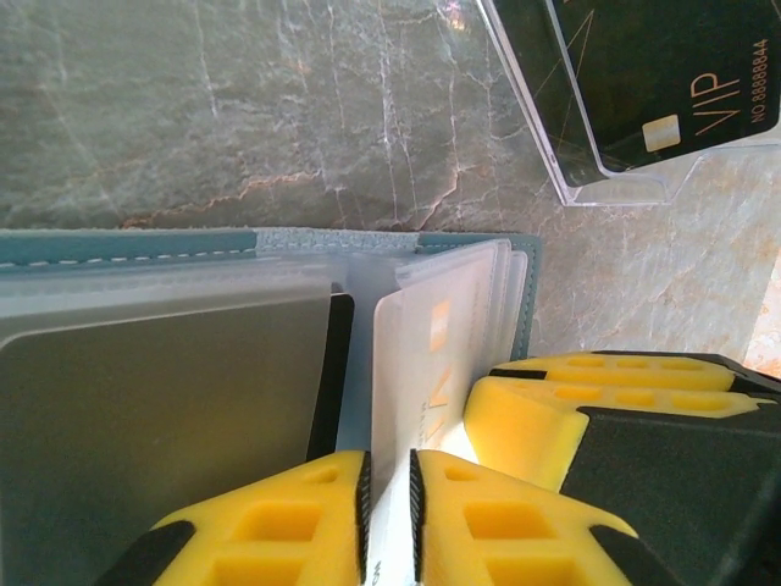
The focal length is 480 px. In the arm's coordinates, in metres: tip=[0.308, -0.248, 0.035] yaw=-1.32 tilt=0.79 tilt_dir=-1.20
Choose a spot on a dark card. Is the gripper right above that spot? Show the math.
Dark card: at (159, 414)
Spot straight below the gripper: (385, 468)
Gap right in the picture ~ -0.035 m
Gap up in the picture ~ 0.023 m
Picture right, in the arm's axes = (cos(yaw), sin(yaw)) = (cos(-1.32), sin(-1.32)) = (0.248, -0.969)
Picture up, in the arm's axes = (-sin(yaw), cos(yaw)) = (0.969, 0.248)
Move = gap right * picture right + gap up * picture up = -0.035 * (0.248, -0.969) + 0.023 * (0.969, 0.248) = (0.014, 0.040) m
Goal = tip + move = (0.308, -0.248) + (0.014, 0.040) = (0.322, -0.208) m
Distance to move = sqrt(0.014**2 + 0.040**2) = 0.042 m
Lined up (within 0.02 m)? 0.042 >= 0.02, so no
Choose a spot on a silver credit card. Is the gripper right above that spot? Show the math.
Silver credit card: at (421, 366)
Spot straight below the gripper: (385, 468)
Gap right in the picture ~ 0.015 m
Gap up in the picture ~ 0.015 m
Picture right, in the arm's axes = (cos(yaw), sin(yaw)) = (cos(-1.32), sin(-1.32)) = (0.248, -0.969)
Picture up, in the arm's axes = (-sin(yaw), cos(yaw)) = (0.969, 0.248)
Move = gap right * picture right + gap up * picture up = 0.015 * (0.248, -0.969) + 0.015 * (0.969, 0.248) = (0.018, -0.011) m
Goal = tip + move = (0.308, -0.248) + (0.018, -0.011) = (0.326, -0.259) m
Distance to move = sqrt(0.018**2 + (-0.011)**2) = 0.021 m
Lined up (within 0.02 m)? 0.021 >= 0.02, so no
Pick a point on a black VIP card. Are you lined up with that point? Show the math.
Black VIP card: at (659, 73)
Spot straight below the gripper: (385, 468)
Gap right in the picture ~ 0.088 m
Gap up in the picture ~ 0.072 m
Picture right, in the arm's axes = (cos(yaw), sin(yaw)) = (cos(-1.32), sin(-1.32)) = (0.248, -0.969)
Picture up, in the arm's axes = (-sin(yaw), cos(yaw)) = (0.969, 0.248)
Move = gap right * picture right + gap up * picture up = 0.088 * (0.248, -0.969) + 0.072 * (0.969, 0.248) = (0.092, -0.067) m
Goal = tip + move = (0.308, -0.248) + (0.092, -0.067) = (0.400, -0.315) m
Distance to move = sqrt(0.092**2 + (-0.067)**2) = 0.114 m
Lined up (within 0.02 m)? 0.114 >= 0.02, so no
